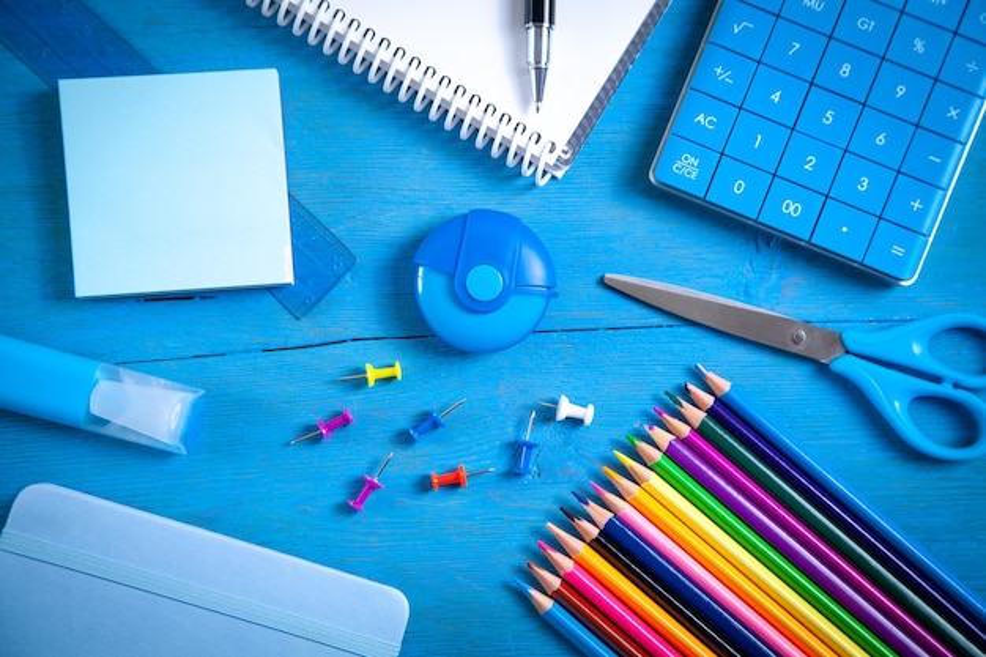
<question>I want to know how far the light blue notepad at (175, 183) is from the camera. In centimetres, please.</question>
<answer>roughly 46.2 cm</answer>
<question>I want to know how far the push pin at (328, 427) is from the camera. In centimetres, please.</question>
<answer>roughly 46.4 cm</answer>
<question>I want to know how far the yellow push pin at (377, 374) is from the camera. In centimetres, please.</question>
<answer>roughly 46.4 cm</answer>
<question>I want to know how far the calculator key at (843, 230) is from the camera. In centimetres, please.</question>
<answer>roughly 45.5 cm</answer>
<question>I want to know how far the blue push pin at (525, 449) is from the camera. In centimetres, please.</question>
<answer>roughly 46.5 cm</answer>
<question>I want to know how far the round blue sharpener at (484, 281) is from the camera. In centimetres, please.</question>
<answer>roughly 45.2 cm</answer>
